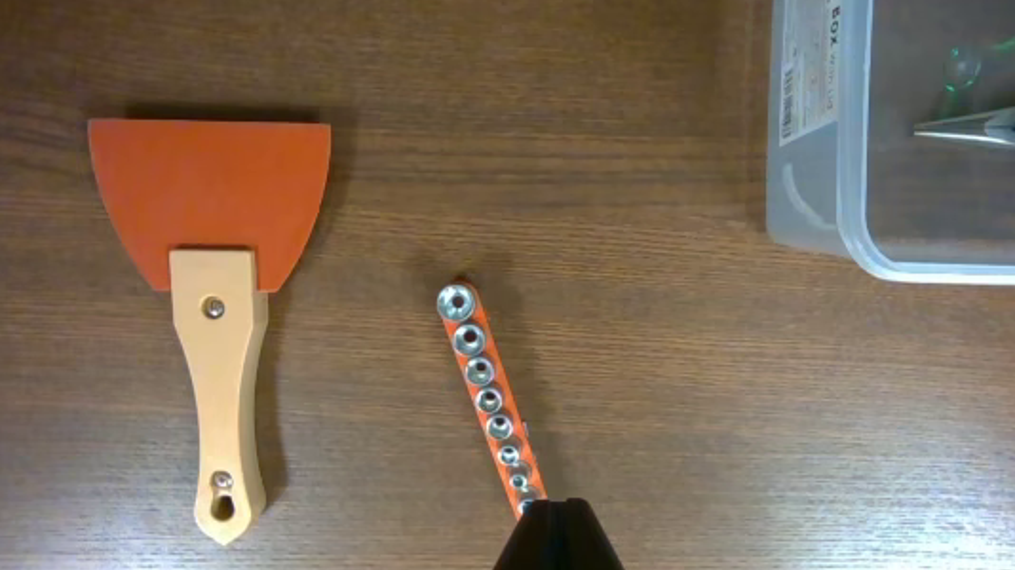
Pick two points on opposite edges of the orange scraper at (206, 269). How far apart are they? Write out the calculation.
Physical size ≈ 17.4 cm
Endpoints: (201, 526), (210, 122)
Apparent size = √((210 - 201)² + (526 - 122)²) = 404 px
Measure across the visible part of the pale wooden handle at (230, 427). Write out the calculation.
Physical size ≈ 12.3 cm
Endpoints: (215, 251), (240, 533)
Apparent size = √((240 - 215)² + (533 - 251)²) = 283 px
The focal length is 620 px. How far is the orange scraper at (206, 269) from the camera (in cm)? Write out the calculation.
Distance from the camera = focal length · physical size / apparent size = 620 · 17.4 / 404 = 26.7 cm
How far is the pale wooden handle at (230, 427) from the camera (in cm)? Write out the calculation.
Distance from the camera = focal length · physical size / apparent size = 620 · 12.3 / 283 = 26.9 cm
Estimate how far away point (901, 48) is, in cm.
27.4
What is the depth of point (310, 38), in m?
0.26
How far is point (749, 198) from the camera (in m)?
0.28
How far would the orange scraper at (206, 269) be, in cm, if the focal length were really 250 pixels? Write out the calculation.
Distance from the camera = focal length · physical size / apparent size = 250 · 17.4 / 404 = 10.8 cm
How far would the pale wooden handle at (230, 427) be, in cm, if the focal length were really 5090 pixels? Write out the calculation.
Distance from the camera = focal length · physical size / apparent size = 5090 · 12.3 / 283 = 221.2 cm
